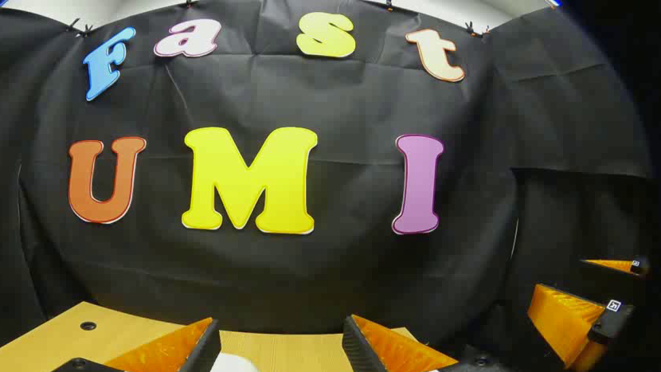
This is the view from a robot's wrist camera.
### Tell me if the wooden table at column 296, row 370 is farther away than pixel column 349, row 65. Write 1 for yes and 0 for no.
0

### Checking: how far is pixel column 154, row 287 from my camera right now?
It's 45.4 cm away.

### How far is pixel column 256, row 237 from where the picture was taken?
Looks like 52.3 cm.

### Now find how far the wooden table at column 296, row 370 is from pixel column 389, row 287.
Best guess: 32.2 cm.

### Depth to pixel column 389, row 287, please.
Close to 58.1 cm.

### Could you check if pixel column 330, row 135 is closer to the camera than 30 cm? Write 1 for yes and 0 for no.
0

